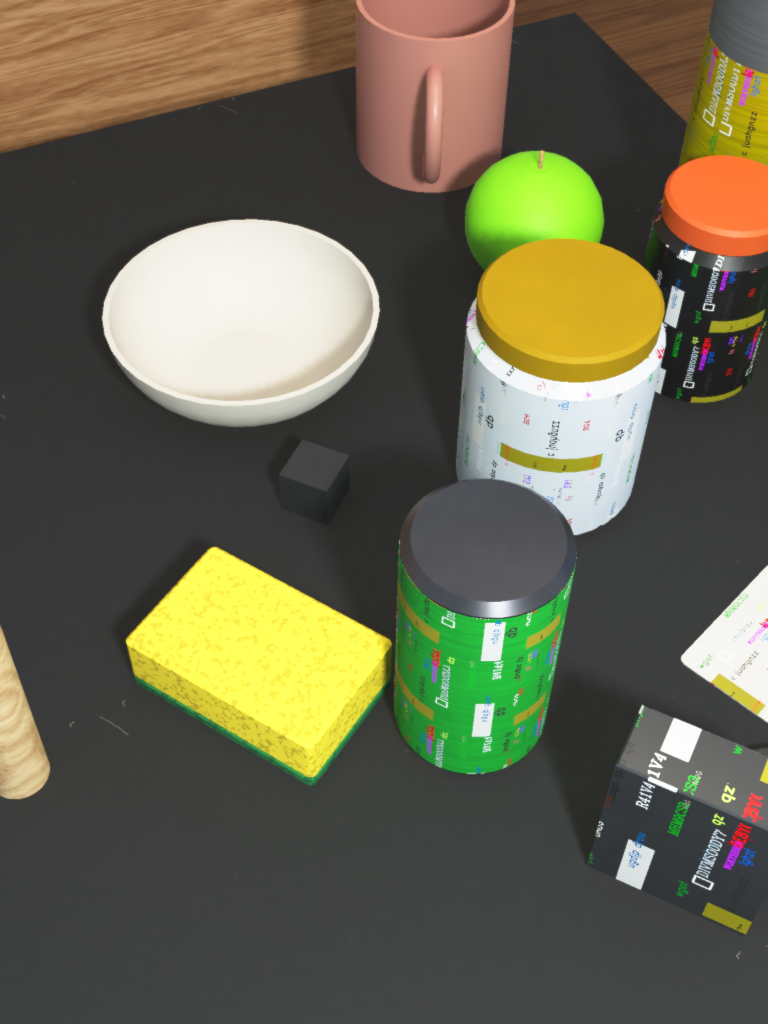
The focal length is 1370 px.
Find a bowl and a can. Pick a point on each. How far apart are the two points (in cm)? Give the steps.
Bowl: pixel (241, 321), depth ≈ 75.2 cm
Can: pixel (479, 622), depth ≈ 49.0 cm
Gap across the image ≈ 18.3 cm
Depth gap = 75.2 − 49.0 = 26.2 cm
Distance = √(gap across the image² + depth gap²) = √(18.3² + 26.2²) = 32.0 cm
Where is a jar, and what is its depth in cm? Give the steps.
Pixel: (711, 276)
Edges: (705, 157), (705, 401)
Size in pixels = 401 − 157 = 244 px
Actual size ≈ 12.4 cm
Distance = focal length × actual size / size in pixels = 1370 × 12.4 / 244 = 69.6 cm
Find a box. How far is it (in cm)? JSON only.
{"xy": [688, 821], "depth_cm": 49.4}
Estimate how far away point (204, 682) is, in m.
0.568
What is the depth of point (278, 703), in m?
0.562
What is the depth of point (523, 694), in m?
0.535
